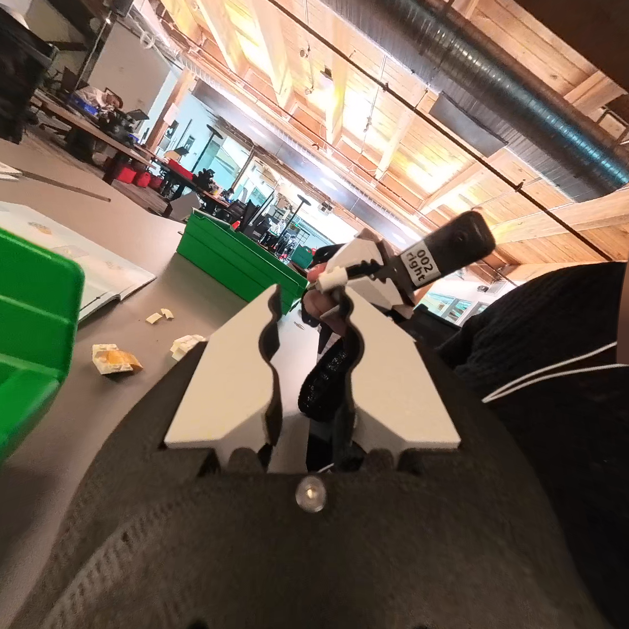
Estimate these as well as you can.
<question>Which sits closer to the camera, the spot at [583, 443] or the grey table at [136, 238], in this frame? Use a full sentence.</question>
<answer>Comparing the spot at [583, 443] and the grey table at [136, 238], the smaller distance from the camera belongs to the spot at [583, 443].</answer>
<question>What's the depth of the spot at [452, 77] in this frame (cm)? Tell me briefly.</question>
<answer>The spot at [452, 77] sits 197.7 centimetres from the camera.</answer>
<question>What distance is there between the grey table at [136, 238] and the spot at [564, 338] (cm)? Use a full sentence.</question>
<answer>Taking depth into account, the grey table at [136, 238] and the spot at [564, 338] are 64.6 centimetres apart.</answer>
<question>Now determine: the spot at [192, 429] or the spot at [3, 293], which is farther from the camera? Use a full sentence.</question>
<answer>Comparing the spot at [3, 293] and the spot at [192, 429], the more distant object is the spot at [3, 293].</answer>
